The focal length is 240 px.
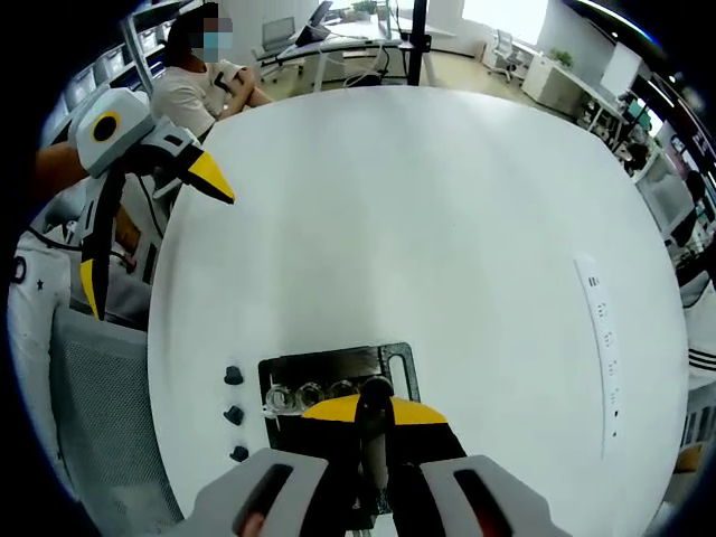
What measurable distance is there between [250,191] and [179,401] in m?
0.28

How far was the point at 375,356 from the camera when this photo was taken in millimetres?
157

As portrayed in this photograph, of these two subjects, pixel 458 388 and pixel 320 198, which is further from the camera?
pixel 320 198

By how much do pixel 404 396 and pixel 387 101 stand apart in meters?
0.47

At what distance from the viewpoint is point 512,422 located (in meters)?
0.17

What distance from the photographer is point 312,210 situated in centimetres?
25.6

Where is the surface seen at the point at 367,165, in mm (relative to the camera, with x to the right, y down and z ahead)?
(-1, -155, 282)

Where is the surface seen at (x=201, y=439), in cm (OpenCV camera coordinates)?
(-17.7, 16.5, 16.5)

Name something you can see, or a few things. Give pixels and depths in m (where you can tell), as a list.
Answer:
- dark rubber stopper [375,398]
- vials [304,394]: 0.143 m

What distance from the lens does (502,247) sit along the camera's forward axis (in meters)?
0.24

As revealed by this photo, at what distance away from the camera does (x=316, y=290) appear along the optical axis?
0.731 ft

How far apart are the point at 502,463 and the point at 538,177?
1.317 feet

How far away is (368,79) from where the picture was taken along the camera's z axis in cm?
126.4

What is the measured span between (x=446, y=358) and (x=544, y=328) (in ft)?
0.40

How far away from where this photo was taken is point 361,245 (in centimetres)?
23.9

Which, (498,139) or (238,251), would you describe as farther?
(498,139)

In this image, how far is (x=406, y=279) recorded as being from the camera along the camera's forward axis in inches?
8.87

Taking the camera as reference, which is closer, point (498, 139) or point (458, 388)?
point (458, 388)
